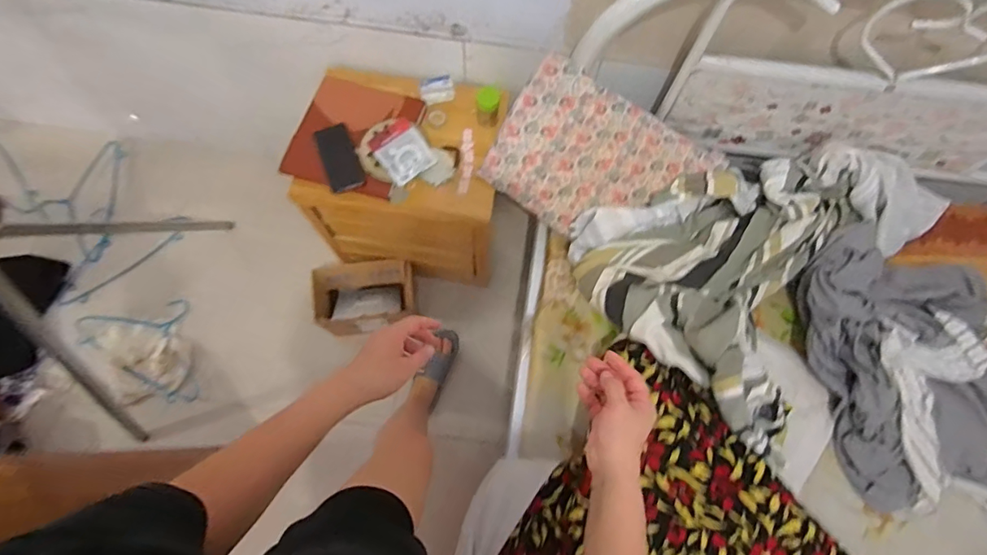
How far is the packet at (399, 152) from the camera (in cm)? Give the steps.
Edge pixels: (383, 125), (418, 176)
True span ≈ 13.5 cm
Apparent span = √((418 − 383)² + (176 − 125)²) = 62 px
Focal length ≈ 490 px
Depth = focal length × true span ÷ apparent span = 490 × 13.5 ÷ 62 = 106.7 cm
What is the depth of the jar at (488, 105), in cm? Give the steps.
Edge pixels: (490, 85), (485, 124)
True span ≈ 9.3 cm
Apparent span = √((490 − 485)² + (124 − 85)²) = 39 px
Depth = focal length × true span ÷ apparent span = 490 × 9.3 ÷ 39 = 116.8 cm
